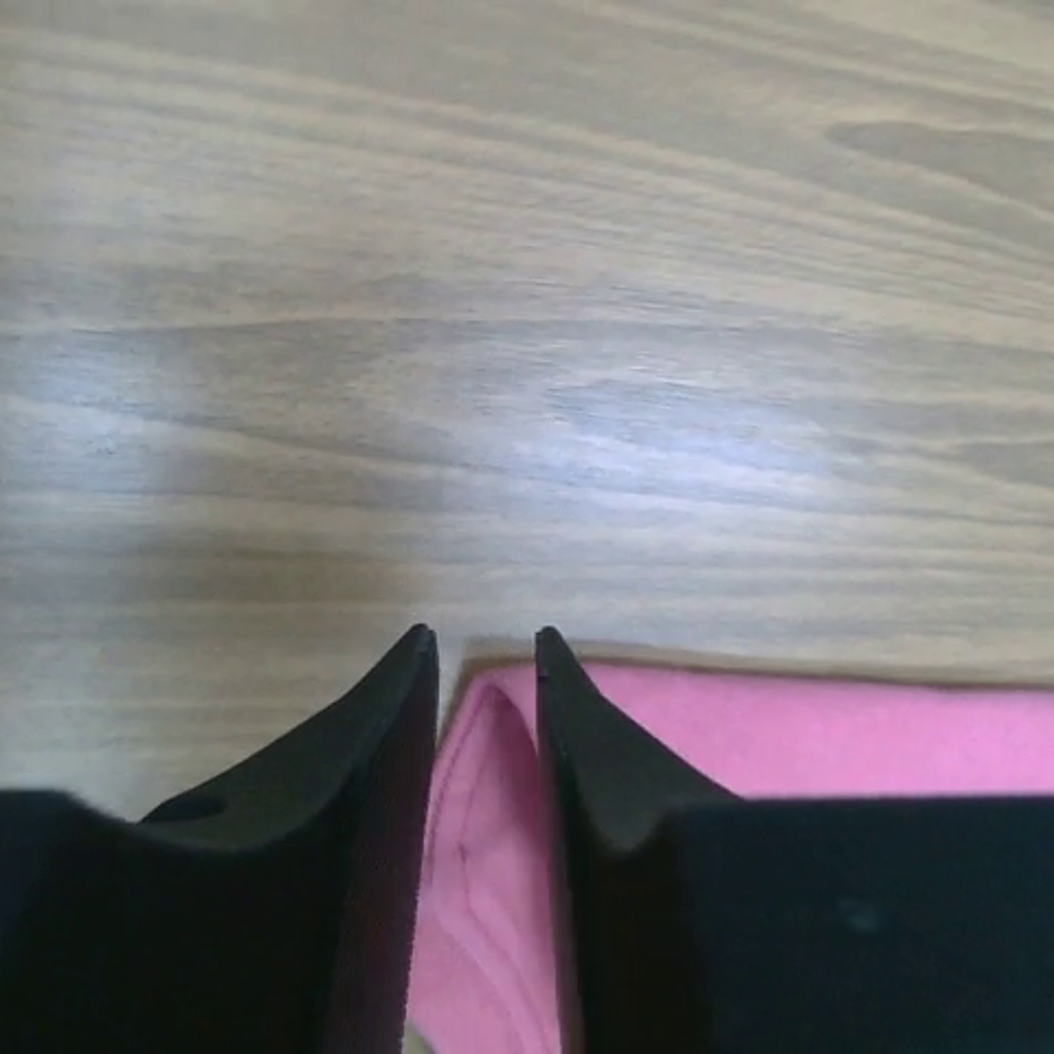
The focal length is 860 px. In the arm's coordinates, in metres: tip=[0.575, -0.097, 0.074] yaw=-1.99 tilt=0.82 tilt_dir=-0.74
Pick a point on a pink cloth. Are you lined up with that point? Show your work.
Pink cloth: pixel (771, 736)
Going straight down, the gripper lands at: (429, 604)
Error right in the picture ~ 0.089 m
Error up in the picture ~ -0.040 m
Picture right, in the arm's axes = (cos(yaw), sin(yaw)) = (cos(-1.99), sin(-1.99)) = (-0.407, -0.913)
Picture up, in the arm's axes = (-sin(yaw), cos(yaw)) = (0.913, -0.407)
Move = error right * picture right + error up * picture up = 0.089 * (-0.407, -0.913) + (-0.040) * (0.913, -0.407) = (-0.073, -0.065) m
New position = tip + move = (0.575, -0.097) + (-0.073, -0.065) = (0.502, -0.162) m
Length of the move = sqrt((-0.073)**2 + (-0.065)**2) = 0.098 m
Lined up (within 0.02 m)? 0.098 >= 0.02, so no
